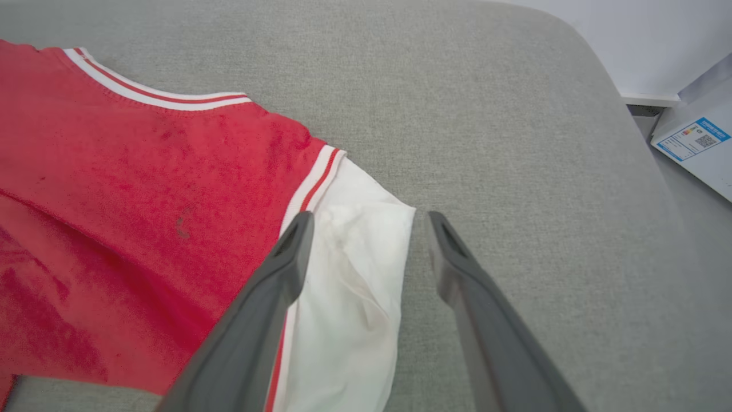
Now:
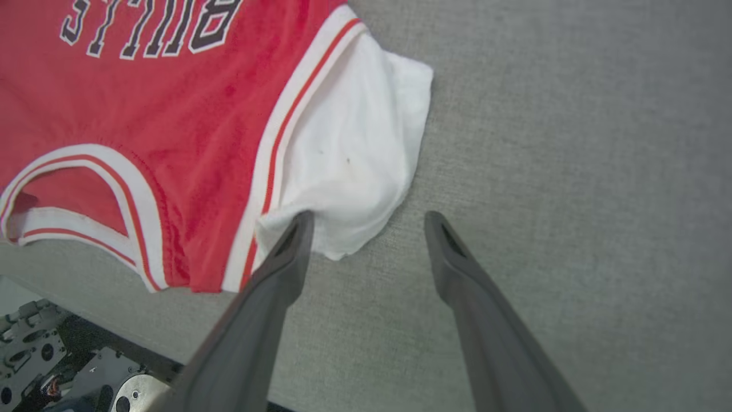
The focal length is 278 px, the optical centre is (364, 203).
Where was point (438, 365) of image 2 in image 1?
out of view
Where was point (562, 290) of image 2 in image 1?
out of view
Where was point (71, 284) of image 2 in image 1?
out of view
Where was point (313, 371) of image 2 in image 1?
out of view
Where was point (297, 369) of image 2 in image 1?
out of view
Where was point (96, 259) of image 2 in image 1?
out of view
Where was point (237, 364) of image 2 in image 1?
on the gripper
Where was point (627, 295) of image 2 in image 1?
out of view
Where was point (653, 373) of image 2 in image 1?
out of view
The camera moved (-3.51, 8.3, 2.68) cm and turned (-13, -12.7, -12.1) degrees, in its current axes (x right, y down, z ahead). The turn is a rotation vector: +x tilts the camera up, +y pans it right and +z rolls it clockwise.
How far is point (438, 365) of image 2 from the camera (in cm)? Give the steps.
In image 1: out of view, so can't triangulate
Estimated depth ~ 13.1 cm
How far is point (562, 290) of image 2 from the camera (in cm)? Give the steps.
In image 1: out of view, so can't triangulate
Estimated depth ~ 12.4 cm
